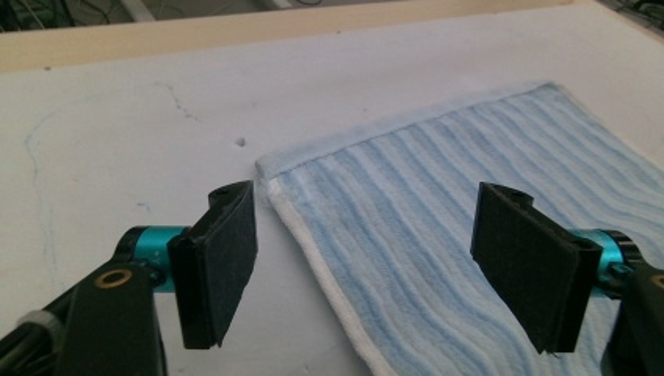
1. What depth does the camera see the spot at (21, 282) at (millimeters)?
Roughly 126 mm.
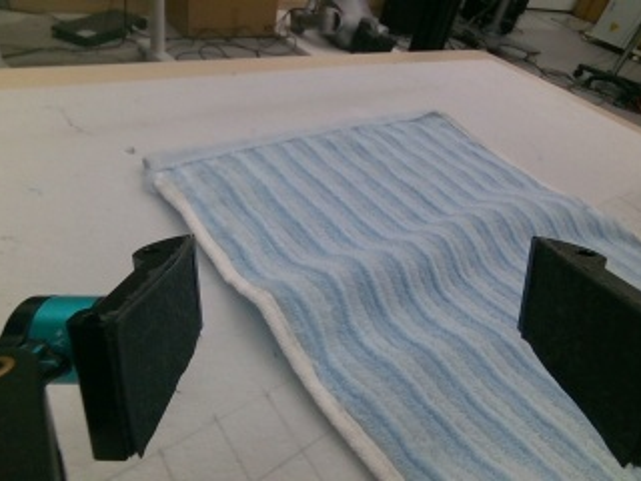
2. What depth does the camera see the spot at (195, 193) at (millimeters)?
Roughly 240 mm.
